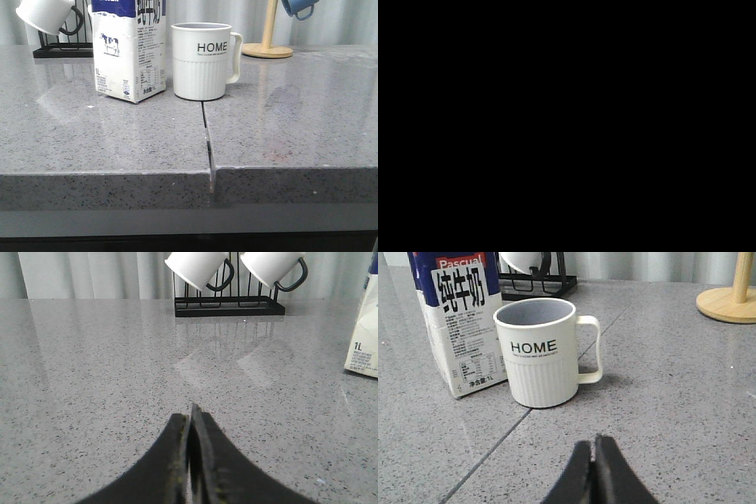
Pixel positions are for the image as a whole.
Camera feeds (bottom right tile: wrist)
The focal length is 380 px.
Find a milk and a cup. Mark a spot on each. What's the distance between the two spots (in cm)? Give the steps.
Milk: pixel (456, 300), depth ≈ 38.1 cm
Cup: pixel (539, 352), depth ≈ 36.6 cm
Difference in the image plane ≈ 9.9 cm
Depth difference = 38.1 − 36.6 = 1.5 cm
Total distance = √(difference in the image plane² + depth difference²) = √(9.9² + 1.5²) = 10.0 cm
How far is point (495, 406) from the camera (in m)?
0.41
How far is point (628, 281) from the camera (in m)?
0.78
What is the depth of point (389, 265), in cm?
100.9
